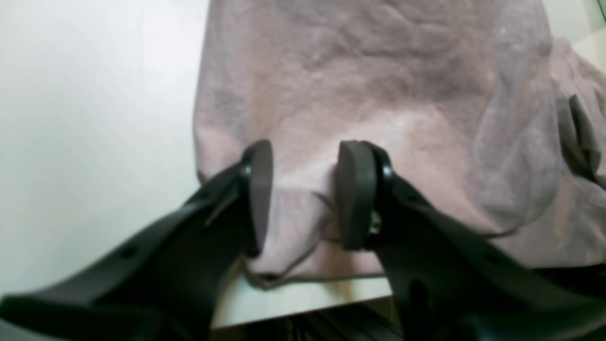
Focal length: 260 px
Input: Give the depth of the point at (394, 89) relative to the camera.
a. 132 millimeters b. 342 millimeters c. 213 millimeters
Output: a.
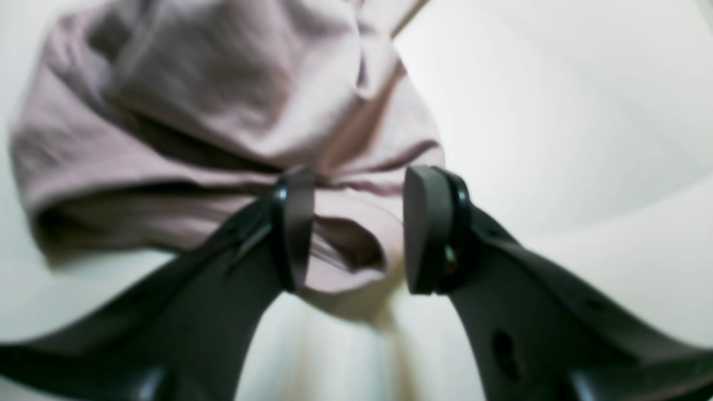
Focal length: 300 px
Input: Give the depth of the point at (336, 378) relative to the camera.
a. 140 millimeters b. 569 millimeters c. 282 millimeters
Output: a.
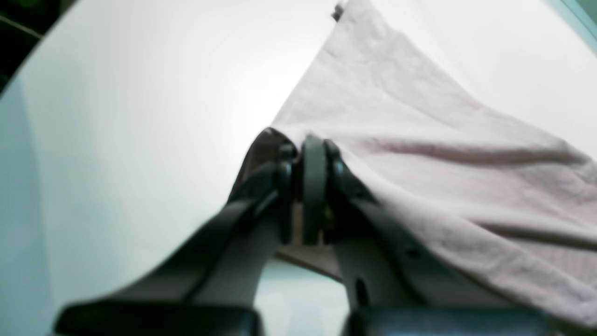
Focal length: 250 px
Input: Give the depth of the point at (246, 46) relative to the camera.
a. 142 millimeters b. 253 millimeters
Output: b.
